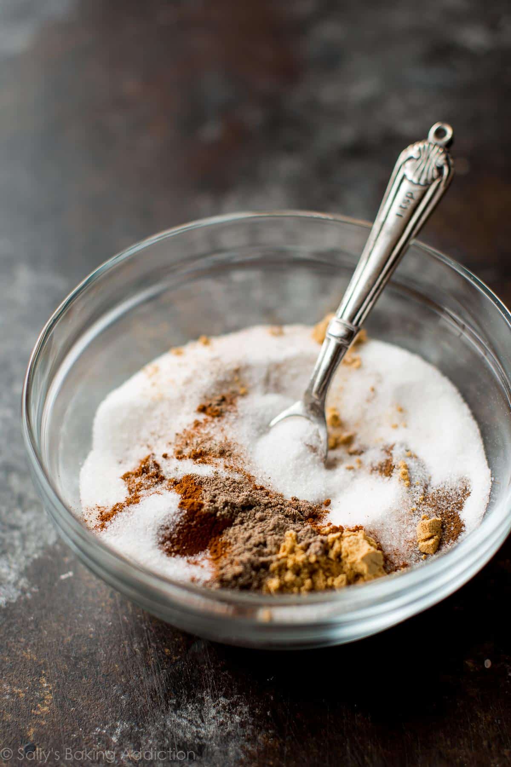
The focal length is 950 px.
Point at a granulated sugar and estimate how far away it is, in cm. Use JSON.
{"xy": [233, 439], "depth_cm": 26.3}
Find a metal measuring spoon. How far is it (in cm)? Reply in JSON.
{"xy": [380, 260], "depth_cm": 24.8}
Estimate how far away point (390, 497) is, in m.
0.250
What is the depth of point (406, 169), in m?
0.242
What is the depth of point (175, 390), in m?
0.276
